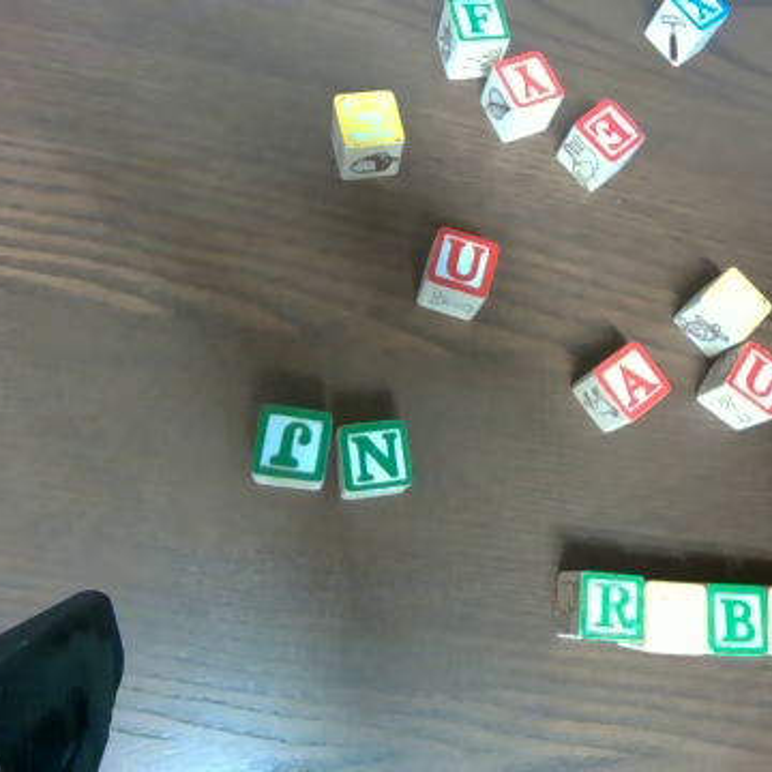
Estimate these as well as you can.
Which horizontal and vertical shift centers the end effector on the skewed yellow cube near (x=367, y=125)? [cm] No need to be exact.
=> Left by 4 cm / up by 4 cm.
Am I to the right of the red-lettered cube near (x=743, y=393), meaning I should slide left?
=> No.
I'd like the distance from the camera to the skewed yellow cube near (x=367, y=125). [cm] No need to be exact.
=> Approx. 34 cm.
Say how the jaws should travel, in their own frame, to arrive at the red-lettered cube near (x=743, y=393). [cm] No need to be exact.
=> Right by 14 cm / down by 8 cm / forward by 24 cm.
